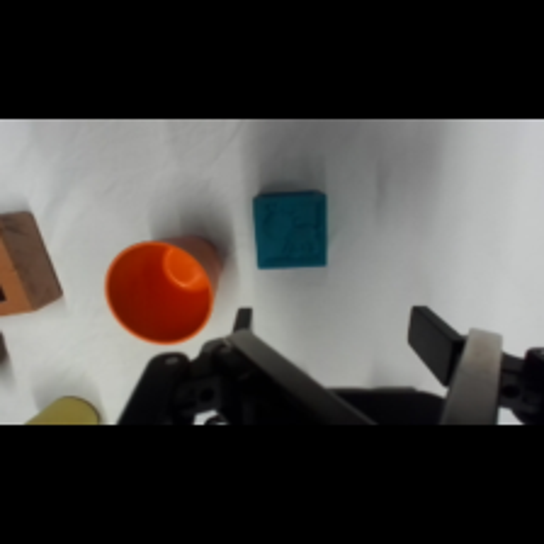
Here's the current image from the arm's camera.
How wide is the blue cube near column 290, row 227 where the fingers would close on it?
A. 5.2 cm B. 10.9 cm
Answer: A. 5.2 cm
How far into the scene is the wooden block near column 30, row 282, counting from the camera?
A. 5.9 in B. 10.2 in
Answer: B. 10.2 in
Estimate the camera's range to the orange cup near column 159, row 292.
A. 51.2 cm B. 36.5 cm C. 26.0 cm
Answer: C. 26.0 cm
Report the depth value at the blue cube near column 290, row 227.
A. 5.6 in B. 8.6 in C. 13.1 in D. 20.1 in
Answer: B. 8.6 in
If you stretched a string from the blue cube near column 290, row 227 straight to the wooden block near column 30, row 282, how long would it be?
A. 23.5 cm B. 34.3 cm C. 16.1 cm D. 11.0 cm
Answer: A. 23.5 cm
